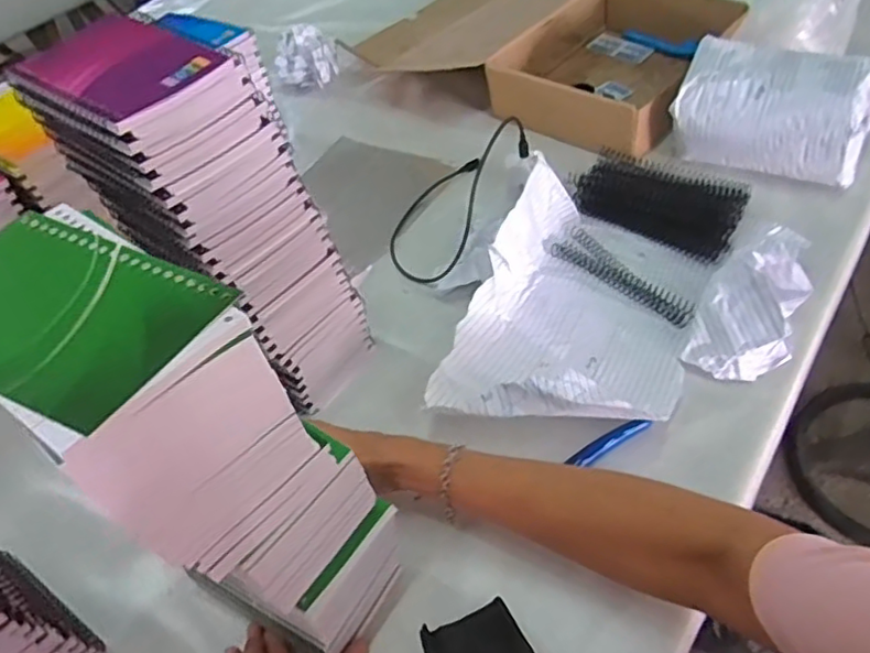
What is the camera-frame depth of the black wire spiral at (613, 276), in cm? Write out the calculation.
Edges: (554, 239), (691, 317)
Real span parallel to the image plane ≈ 15.5 cm
Apparent span = √((691 − 554)² + (317 − 239)²) = 158 px
Focal length ≈ 670 px
Distance = focal length × real span ÷ apparent span = 670 × 15.5 ÷ 158 = 65.7 cm
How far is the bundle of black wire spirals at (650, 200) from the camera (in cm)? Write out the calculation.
Edges: (573, 186), (738, 226)
Real span parallel to the image plane ≈ 17.8 cm
Apparent span = √((738 − 573)² + (226 − 186)²) = 170 px
Distance = focal length × real span ÷ apparent span = 670 × 17.8 ÷ 170 = 70.2 cm
